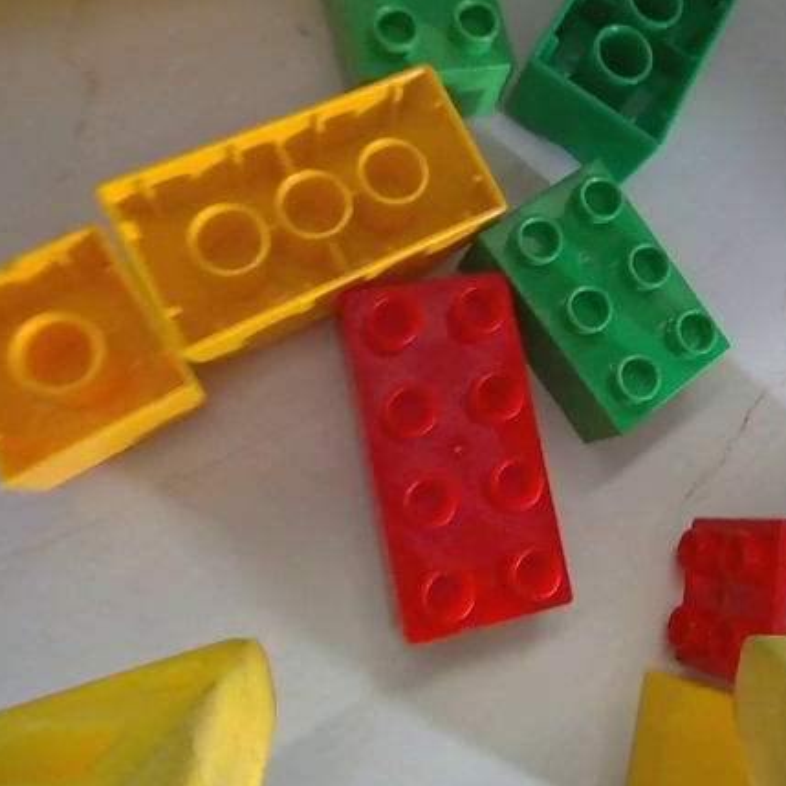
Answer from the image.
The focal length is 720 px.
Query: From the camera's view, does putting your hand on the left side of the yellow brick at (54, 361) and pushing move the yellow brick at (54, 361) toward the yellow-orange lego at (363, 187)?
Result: yes
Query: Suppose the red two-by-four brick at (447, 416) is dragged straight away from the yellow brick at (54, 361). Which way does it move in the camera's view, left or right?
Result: right
